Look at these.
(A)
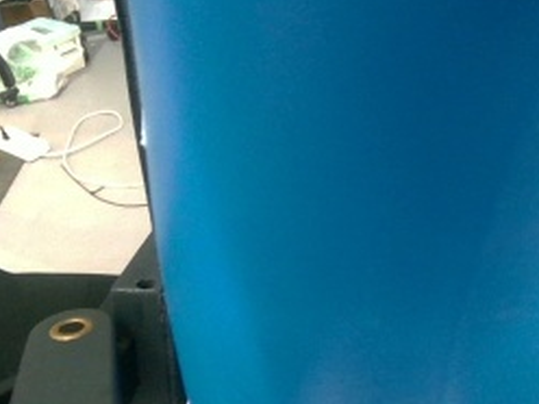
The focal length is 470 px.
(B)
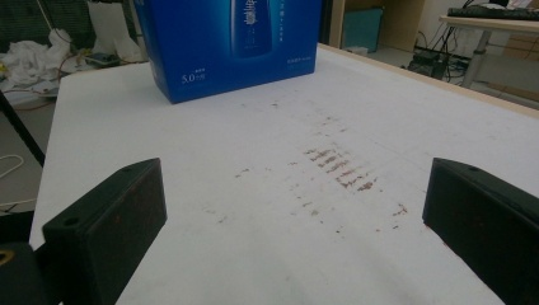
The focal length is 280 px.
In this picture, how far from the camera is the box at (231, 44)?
Looks like 0.430 m.
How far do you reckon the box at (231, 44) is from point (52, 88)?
Somewhere around 3.317 m.
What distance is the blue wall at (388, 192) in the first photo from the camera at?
Estimated at 0.043 m.
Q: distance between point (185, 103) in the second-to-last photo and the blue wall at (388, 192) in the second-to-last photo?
0.021 m
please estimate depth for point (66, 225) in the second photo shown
Roughly 0.056 m.
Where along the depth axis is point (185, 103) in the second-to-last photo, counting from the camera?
It's about 0.047 m away.
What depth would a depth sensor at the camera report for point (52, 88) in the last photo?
Its depth is about 2.862 m.
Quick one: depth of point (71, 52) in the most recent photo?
About 3.131 m.
